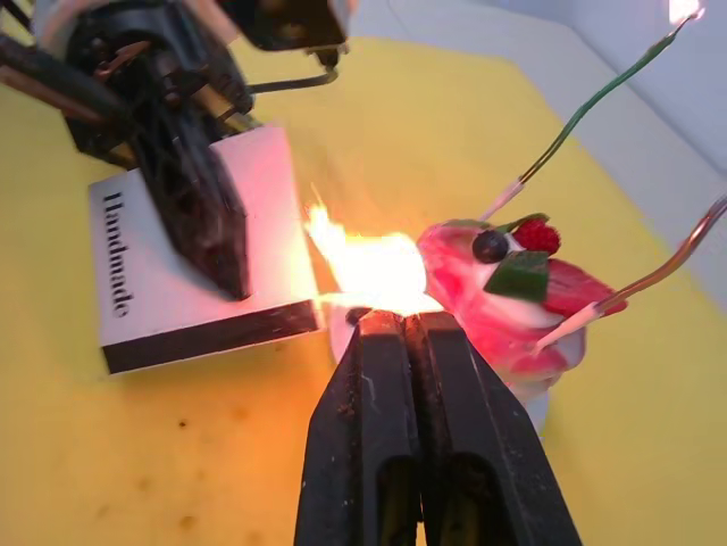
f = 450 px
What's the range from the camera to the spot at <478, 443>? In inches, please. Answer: That's 2.4 inches.
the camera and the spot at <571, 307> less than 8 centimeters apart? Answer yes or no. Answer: no
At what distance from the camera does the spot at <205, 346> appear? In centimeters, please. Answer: The spot at <205, 346> sits about 16.0 centimeters away.
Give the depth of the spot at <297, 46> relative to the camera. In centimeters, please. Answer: The depth is 16.7 centimeters.
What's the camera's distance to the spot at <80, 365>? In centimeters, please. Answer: Looks like 19.0 centimeters.
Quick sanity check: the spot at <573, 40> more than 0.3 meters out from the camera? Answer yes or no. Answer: yes
